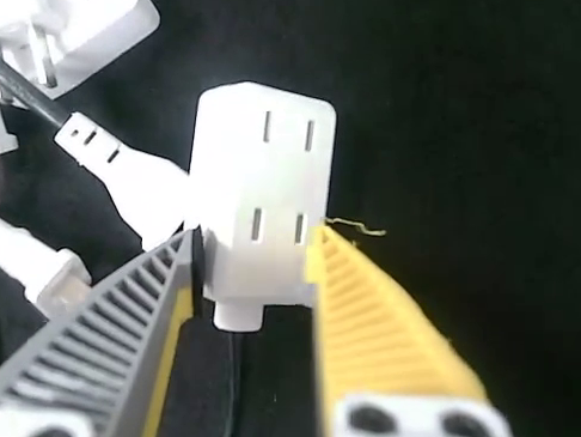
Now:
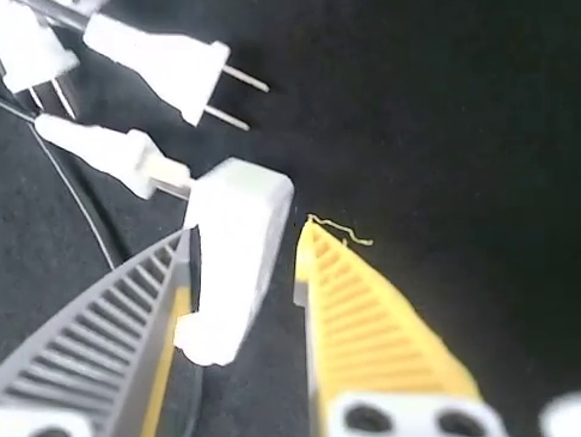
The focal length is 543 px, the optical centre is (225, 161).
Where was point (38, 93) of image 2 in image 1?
out of view
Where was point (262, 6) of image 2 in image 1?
hidden
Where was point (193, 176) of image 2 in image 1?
hidden
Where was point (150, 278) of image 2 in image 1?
on the gripper
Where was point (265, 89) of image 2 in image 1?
hidden
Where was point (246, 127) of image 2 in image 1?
hidden
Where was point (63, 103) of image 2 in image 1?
out of view
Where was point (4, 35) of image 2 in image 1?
out of view
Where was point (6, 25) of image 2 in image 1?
out of view
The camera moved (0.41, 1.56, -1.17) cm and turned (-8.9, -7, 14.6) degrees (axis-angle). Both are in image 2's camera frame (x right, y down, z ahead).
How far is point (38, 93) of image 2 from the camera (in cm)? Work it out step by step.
Match in image 1: out of view, so can't triangulate
Depth by eye ≈ 17.7 cm
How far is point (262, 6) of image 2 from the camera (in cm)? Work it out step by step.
Match in image 1: hidden, so can't triangulate
Depth by eye ≈ 16.1 cm
